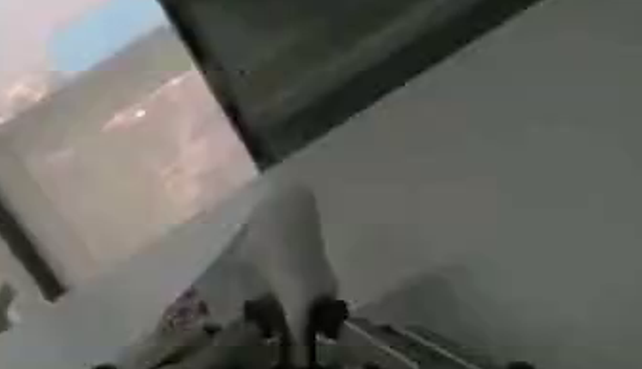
### Find the depth of the spot at pixel (532,253). Report lengths in meters. Reply in plain English.
I'd say 0.31m.

### Find the depth of the spot at pixel (279,2). Report lengths in meters. Reply in plain English.
I'd say 1.45m.

### Find the depth of the spot at pixel (199,102). Report lengths in meters. Reply in plain English.
I'd say 1.65m.

### Find the depth of the spot at pixel (100,102). Report lengths in meters. Reply in plain English.
I'd say 1.62m.

### Find the depth of the spot at pixel (136,320). Report lengths in meters. Reply in plain English.
I'd say 0.46m.

### Find the depth of the spot at pixel (88,50). Report lengths in meters. Reply in plain English.
I'd say 1.57m.

### Need depth of the spot at pixel (65,176) from the camera. Report lengths in meters. Reply in plain English.
Roughly 1.67m.

